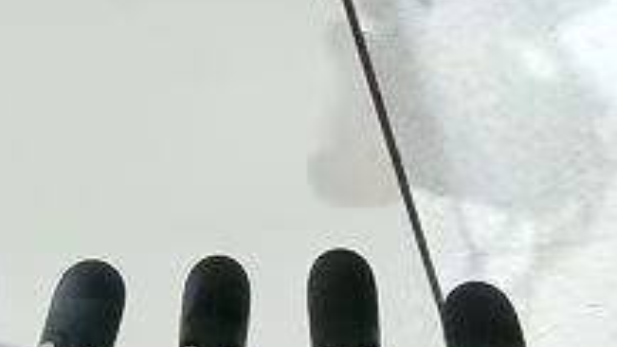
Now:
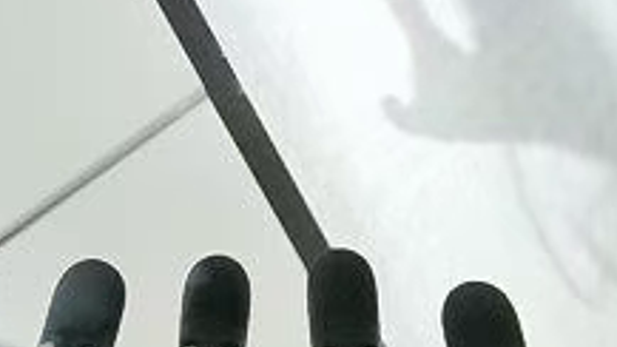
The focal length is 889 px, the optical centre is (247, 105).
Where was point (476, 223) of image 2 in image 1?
[545, 82]
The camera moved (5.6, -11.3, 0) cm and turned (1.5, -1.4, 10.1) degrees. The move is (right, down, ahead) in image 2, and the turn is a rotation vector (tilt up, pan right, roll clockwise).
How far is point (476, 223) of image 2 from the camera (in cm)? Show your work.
In image 1: (545, 82)
Lens distortion: small
With the camera's turn undone = (545, 82) rotated by (-1.5, 1.4, -10.1) degrees = (562, 51)
Parallax in y = 51 - 223 = -172 px
Pixels from centre = 51 - 105 = -54 px
Depth = (focal length × move down - pixels from centre × move ahead) / parallax = (889 × (-11.3) - (-54) × 0) / (-172) = (-10045.7 - 0) / (-172) = -10045.7 / (-172) = 58.4 cm
